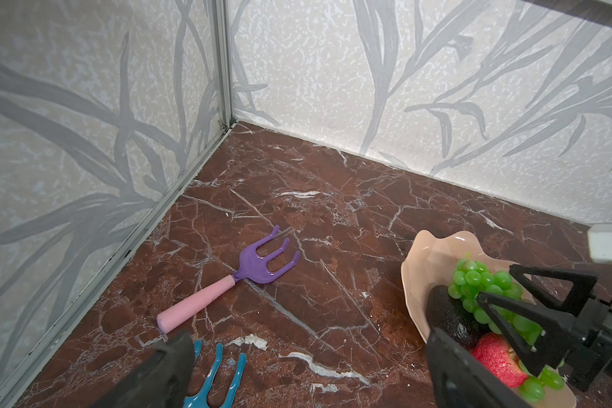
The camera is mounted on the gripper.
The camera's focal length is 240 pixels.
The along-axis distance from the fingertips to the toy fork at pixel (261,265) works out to 243 mm.
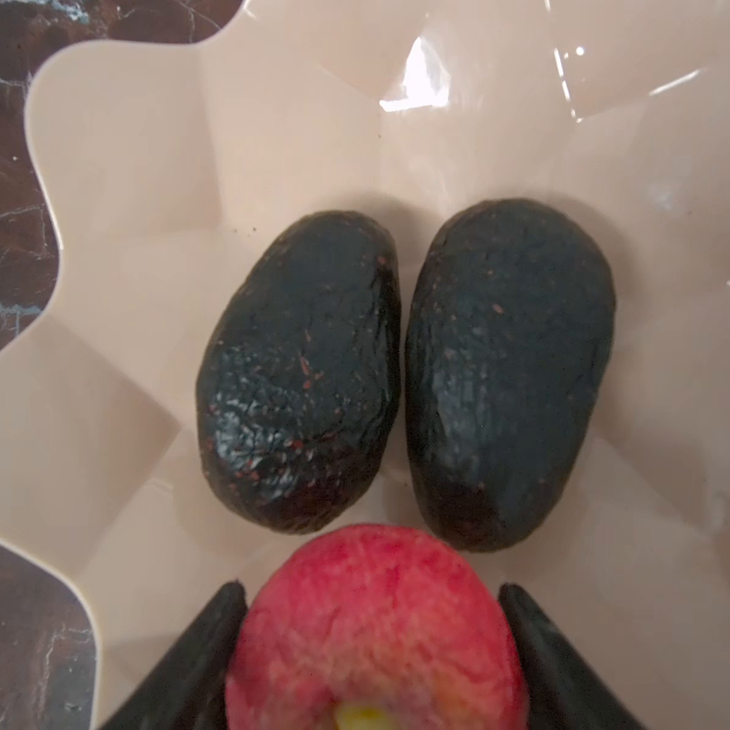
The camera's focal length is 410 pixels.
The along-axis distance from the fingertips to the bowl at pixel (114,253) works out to 69 mm.
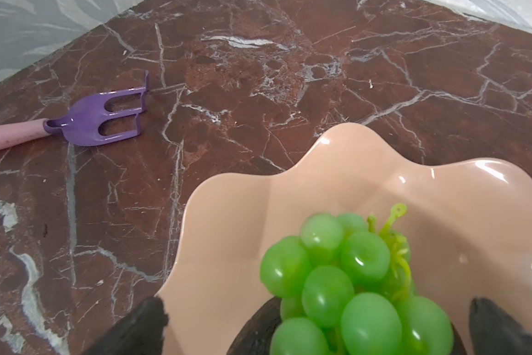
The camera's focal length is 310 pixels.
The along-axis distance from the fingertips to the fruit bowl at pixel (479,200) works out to 81 mm.
